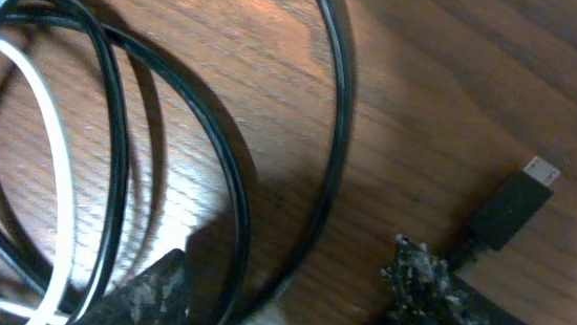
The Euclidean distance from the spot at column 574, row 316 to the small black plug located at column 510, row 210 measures 39 millimeters.
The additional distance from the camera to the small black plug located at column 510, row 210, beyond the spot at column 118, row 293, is 23 millimeters.
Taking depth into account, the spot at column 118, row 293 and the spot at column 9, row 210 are 57 millimeters apart.
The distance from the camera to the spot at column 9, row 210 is 98 millimeters.
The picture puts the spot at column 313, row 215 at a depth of 98 millimeters.
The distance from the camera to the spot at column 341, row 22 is 97 millimeters.
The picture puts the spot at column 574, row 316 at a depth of 99 millimeters.
